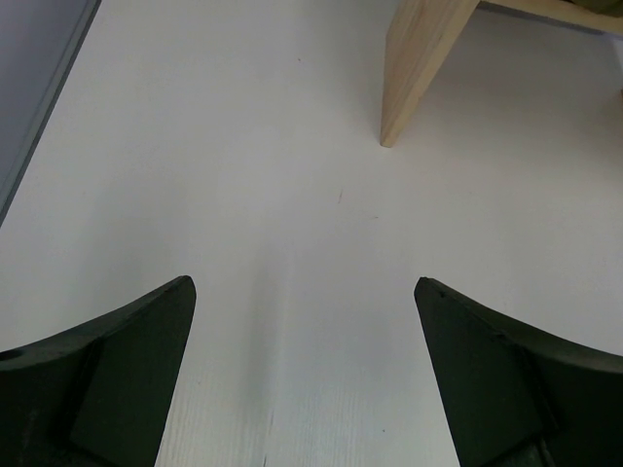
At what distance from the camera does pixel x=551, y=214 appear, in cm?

Pixel x=551, y=214 sits 48 cm from the camera.

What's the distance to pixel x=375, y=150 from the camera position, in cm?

In camera coordinates, pixel x=375, y=150 has a depth of 47 cm.

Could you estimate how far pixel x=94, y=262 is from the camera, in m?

Pixel x=94, y=262 has a depth from the camera of 0.37 m.

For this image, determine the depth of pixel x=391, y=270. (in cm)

The distance between the lens and pixel x=391, y=270 is 41 cm.

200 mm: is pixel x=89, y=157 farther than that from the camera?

Yes

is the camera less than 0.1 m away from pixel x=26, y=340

No

